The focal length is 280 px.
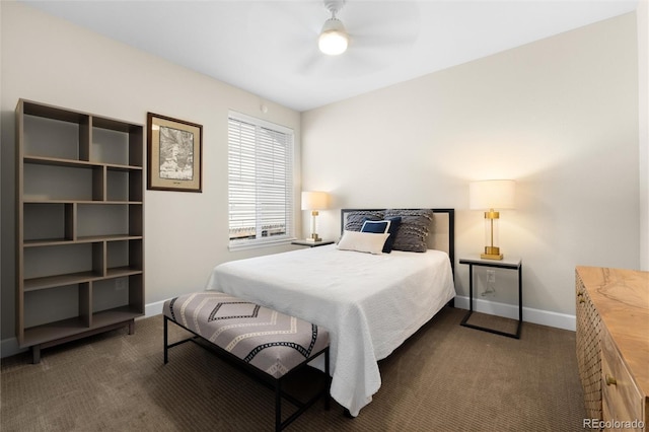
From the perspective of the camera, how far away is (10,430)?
1428 millimetres

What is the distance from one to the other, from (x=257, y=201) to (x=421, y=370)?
3009mm

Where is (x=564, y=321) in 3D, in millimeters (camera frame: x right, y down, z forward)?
(2218, 980, 2609)

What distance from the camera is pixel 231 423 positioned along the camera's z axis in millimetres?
1489

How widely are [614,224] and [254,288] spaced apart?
3039mm

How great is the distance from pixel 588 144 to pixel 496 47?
1.27 m

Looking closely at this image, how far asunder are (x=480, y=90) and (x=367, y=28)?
1447mm

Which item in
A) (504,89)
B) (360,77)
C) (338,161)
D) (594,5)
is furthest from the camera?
(338,161)

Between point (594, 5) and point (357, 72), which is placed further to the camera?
point (357, 72)

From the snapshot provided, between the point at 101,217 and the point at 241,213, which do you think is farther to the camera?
the point at 241,213

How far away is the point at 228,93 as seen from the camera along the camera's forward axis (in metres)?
3.67

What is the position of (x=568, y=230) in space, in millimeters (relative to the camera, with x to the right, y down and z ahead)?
(2249, 136, 2602)

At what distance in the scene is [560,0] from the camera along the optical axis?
2201 millimetres

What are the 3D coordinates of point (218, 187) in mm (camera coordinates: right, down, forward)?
(-1348, -368, 3588)

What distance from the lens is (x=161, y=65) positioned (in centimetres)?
303

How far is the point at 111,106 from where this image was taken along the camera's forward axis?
269cm

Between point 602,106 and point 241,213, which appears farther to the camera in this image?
point 241,213

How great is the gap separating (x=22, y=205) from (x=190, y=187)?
1.44 m

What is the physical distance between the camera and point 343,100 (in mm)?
4156

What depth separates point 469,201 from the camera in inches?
121

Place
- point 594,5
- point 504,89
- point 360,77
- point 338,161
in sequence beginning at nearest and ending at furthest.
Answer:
point 594,5 → point 504,89 → point 360,77 → point 338,161

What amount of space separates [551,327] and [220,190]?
3.85 m

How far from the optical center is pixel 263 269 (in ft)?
7.48
